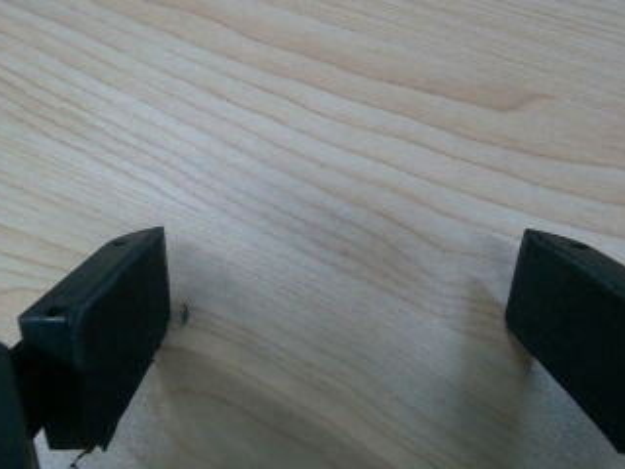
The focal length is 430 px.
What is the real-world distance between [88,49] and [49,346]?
4.77 inches

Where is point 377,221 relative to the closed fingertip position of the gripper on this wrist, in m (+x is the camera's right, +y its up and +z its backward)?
(0.013, 0.010, -0.003)

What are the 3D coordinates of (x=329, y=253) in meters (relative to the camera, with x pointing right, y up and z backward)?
(0.004, -0.005, -0.112)

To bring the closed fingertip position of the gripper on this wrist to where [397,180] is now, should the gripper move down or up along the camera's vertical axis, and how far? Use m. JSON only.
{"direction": "up", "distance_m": 0.022}

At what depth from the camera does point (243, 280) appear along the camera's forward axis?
10.8 centimetres

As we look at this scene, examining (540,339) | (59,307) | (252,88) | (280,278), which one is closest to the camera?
(59,307)

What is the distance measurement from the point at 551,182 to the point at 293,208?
0.243 feet

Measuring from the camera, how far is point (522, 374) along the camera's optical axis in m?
0.103

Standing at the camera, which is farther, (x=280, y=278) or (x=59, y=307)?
(x=280, y=278)

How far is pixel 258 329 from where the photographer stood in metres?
0.103

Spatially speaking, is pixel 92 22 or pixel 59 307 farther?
pixel 92 22

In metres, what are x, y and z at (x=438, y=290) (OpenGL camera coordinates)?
(0.032, -0.014, -0.109)

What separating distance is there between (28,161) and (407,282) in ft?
0.371

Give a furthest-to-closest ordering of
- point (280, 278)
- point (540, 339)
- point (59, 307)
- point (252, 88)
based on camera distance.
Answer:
point (252, 88), point (280, 278), point (540, 339), point (59, 307)

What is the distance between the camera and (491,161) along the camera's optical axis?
126 mm

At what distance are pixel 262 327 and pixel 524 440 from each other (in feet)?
0.213

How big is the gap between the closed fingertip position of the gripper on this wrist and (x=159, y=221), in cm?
4.7

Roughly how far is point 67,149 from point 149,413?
8.0 centimetres

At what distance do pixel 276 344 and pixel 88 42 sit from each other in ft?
0.407

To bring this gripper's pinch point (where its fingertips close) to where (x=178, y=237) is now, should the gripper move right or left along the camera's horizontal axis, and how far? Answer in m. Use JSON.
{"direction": "left", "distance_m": 0.040}

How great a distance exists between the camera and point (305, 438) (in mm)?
95

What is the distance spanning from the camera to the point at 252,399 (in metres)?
0.096

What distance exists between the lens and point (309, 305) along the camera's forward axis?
0.346 feet

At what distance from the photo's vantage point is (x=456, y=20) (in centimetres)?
15.3

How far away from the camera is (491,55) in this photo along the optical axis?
0.477 ft

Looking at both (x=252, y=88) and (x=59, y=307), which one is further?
(x=252, y=88)

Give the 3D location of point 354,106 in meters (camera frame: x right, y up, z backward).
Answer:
(0.013, 0.040, -0.133)
